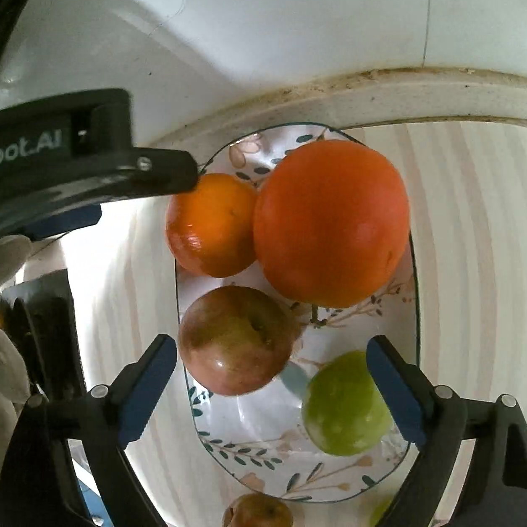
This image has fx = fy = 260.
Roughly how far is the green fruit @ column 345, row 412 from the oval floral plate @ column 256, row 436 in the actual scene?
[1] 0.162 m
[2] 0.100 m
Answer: 2
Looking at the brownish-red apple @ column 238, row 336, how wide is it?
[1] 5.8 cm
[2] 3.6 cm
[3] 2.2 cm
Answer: 1
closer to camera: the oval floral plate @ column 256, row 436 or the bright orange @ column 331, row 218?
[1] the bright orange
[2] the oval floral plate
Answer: 1
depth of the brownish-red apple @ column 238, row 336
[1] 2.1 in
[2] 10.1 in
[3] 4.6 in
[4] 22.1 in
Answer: 3
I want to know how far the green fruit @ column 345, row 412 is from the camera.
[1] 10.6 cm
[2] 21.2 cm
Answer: 1
